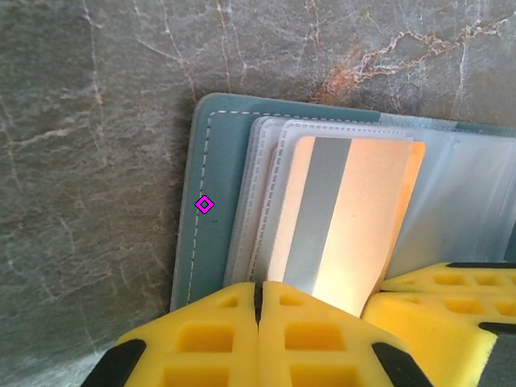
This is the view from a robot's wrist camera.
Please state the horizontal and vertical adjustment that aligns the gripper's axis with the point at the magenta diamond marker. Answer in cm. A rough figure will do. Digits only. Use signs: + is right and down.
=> [-1, -3]
